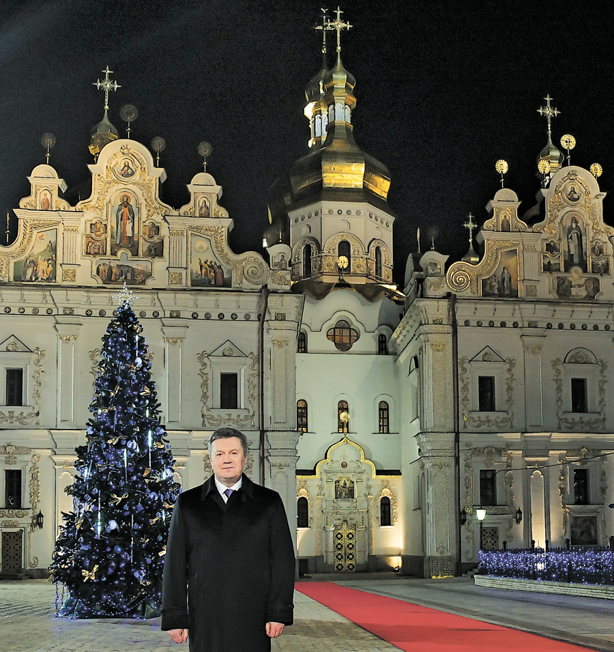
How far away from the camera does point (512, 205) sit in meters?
38.1

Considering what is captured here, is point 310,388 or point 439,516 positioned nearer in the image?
point 439,516

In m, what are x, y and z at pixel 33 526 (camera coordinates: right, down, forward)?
(-8.93, 6.54, 33.75)

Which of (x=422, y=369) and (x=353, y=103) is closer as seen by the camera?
(x=422, y=369)

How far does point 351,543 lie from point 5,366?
47.8 feet

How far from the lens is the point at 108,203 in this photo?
119 ft

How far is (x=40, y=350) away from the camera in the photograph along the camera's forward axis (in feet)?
115

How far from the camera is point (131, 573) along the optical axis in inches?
647

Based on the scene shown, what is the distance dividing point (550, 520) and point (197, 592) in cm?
3172

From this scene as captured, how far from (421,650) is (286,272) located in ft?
81.7

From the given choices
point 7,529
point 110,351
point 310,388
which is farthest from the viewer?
point 310,388

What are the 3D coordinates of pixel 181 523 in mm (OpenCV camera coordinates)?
(-772, 1220, 6367)

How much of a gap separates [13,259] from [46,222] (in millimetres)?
1691

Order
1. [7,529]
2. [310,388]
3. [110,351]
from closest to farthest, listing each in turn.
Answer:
[110,351]
[7,529]
[310,388]

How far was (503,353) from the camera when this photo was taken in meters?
37.2

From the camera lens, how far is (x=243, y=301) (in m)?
36.1

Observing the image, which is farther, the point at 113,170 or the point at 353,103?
the point at 353,103

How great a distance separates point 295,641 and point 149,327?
22.9 meters

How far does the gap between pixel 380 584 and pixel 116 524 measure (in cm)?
1655

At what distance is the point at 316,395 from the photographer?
4162 cm

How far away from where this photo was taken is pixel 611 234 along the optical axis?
38.7 m

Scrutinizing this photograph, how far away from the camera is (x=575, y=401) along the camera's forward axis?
124 ft

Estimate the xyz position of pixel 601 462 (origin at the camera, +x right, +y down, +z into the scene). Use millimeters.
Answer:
(10587, 4907, 37125)
